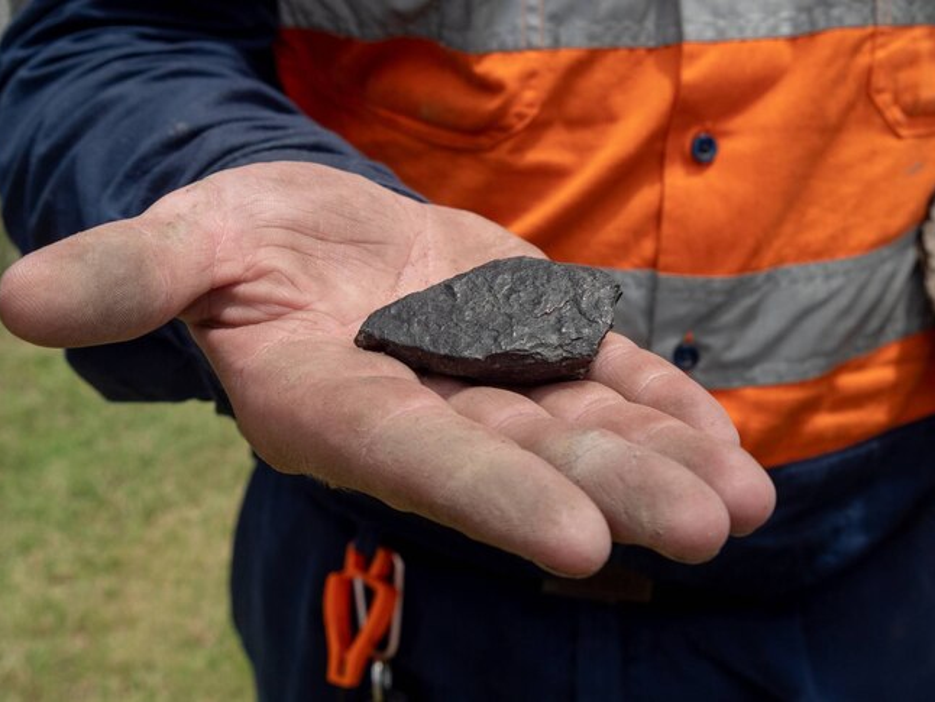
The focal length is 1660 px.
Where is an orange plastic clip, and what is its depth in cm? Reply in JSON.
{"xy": [365, 611], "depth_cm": 75.1}
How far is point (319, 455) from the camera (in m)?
0.608
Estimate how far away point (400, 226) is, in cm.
70.8
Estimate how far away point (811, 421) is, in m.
0.753
